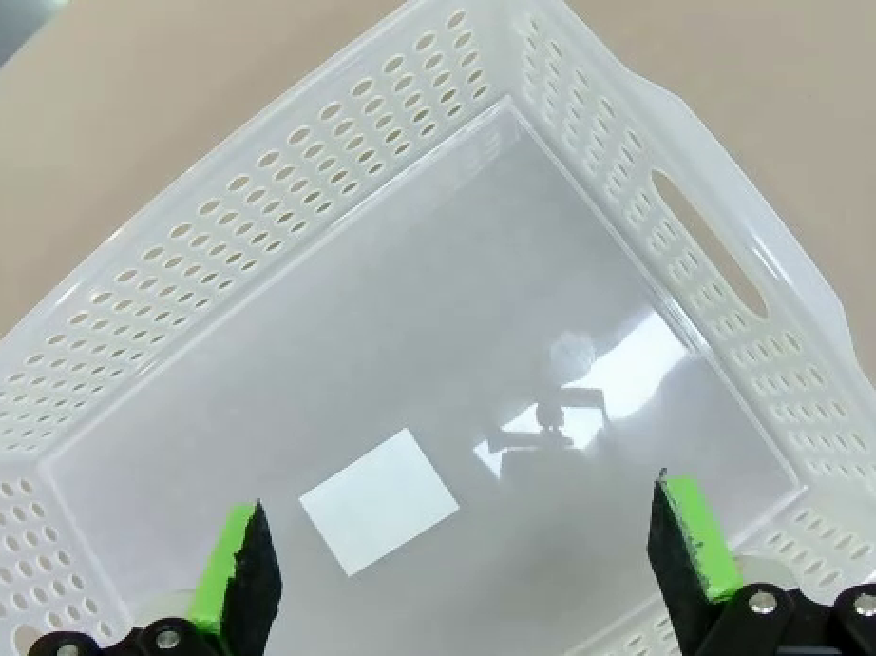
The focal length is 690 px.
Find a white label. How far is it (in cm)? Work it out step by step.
Pixel: (379, 499)
Edges: (352, 464), (405, 543)
Apparent span = sqrt((405 - 352)^2 + (543 - 464)^2) = 95 px
Actual span: about 3.5 cm
Distance from the camera = focal length * actual span / apparent span = 690 * 3.5 / 95 = 25.4 cm
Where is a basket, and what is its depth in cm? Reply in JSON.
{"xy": [308, 192], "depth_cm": 23.1}
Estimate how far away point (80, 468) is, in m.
0.264
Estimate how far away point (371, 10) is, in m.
0.268
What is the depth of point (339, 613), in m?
0.239
